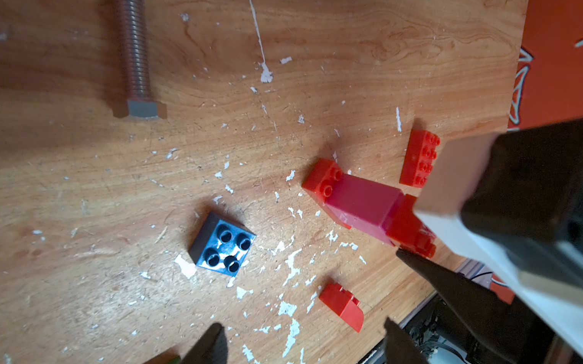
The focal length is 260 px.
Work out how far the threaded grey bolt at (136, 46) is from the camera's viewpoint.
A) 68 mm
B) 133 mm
B)
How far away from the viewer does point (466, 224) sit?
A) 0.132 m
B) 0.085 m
B)
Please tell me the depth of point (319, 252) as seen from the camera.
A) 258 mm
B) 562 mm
A)
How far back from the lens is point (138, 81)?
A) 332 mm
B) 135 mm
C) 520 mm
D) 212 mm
B)
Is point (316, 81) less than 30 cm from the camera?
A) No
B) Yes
B)
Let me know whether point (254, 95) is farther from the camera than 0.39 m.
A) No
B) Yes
A)
